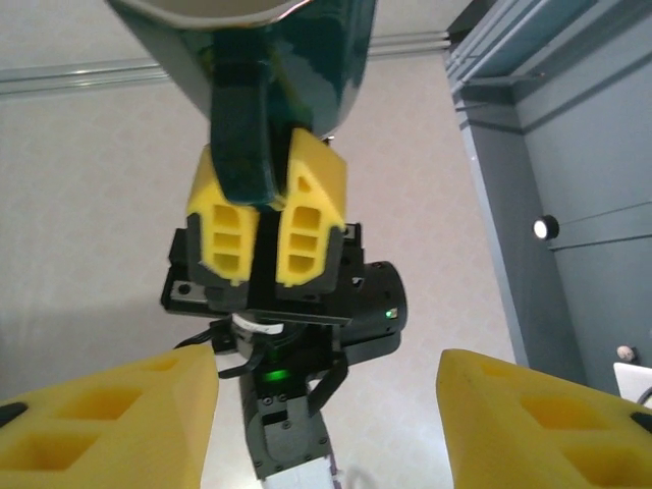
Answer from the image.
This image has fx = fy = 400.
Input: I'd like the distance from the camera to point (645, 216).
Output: About 2391 millimetres.
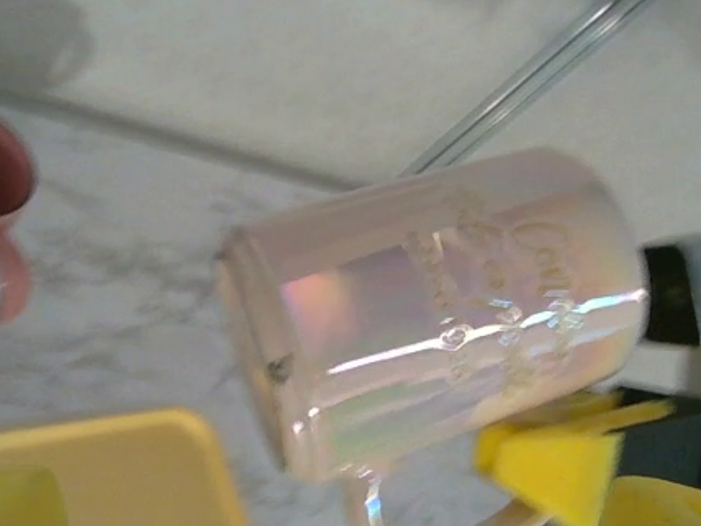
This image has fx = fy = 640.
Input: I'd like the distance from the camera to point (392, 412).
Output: About 163 millimetres.
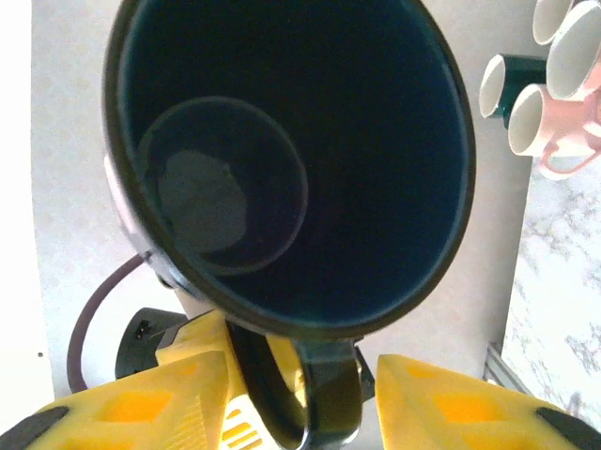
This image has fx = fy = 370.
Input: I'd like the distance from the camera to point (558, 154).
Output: About 421 millimetres.
